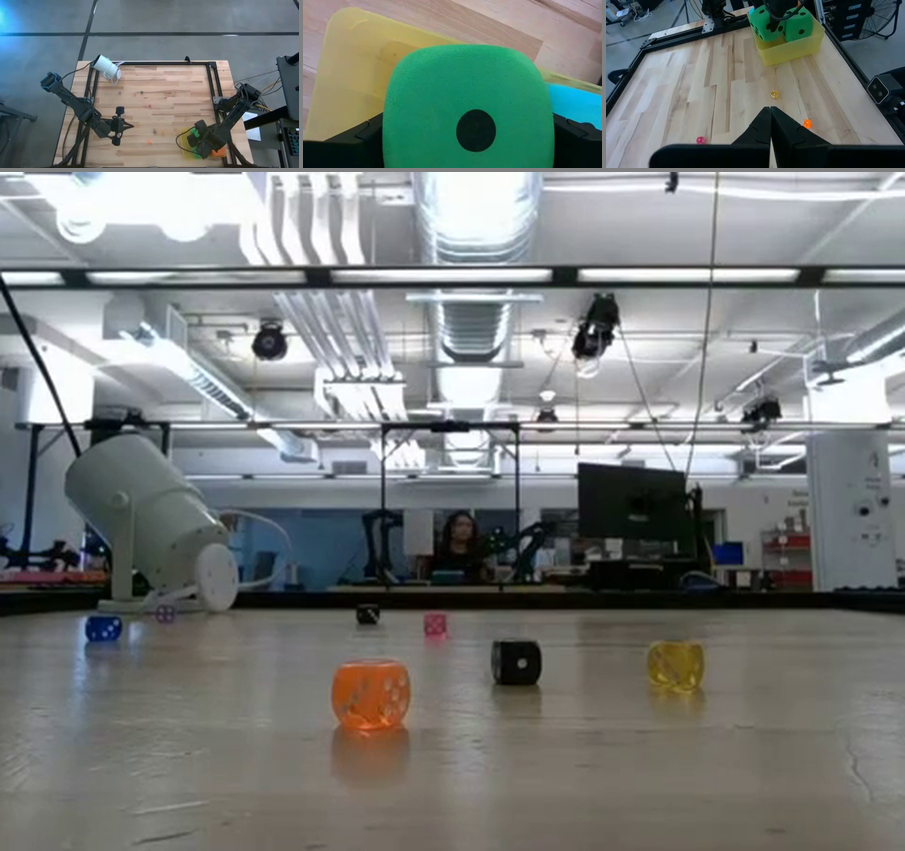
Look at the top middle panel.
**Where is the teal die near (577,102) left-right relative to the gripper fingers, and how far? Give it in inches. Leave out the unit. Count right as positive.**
2.9

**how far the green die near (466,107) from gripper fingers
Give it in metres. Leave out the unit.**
0.046

